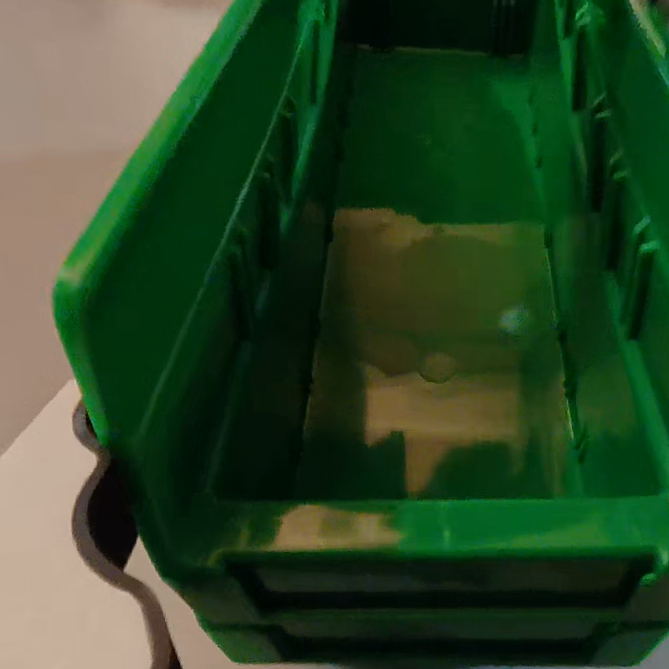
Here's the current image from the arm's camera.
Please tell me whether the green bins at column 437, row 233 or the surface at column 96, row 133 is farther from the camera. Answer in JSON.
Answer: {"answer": "surface at column 96, row 133"}
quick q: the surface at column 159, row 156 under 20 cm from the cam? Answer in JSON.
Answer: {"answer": true}
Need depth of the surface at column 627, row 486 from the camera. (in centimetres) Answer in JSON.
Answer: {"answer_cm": 14.1}
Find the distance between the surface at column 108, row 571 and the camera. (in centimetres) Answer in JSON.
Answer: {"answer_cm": 8.6}
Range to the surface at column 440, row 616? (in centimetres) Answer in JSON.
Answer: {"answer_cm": 13.0}
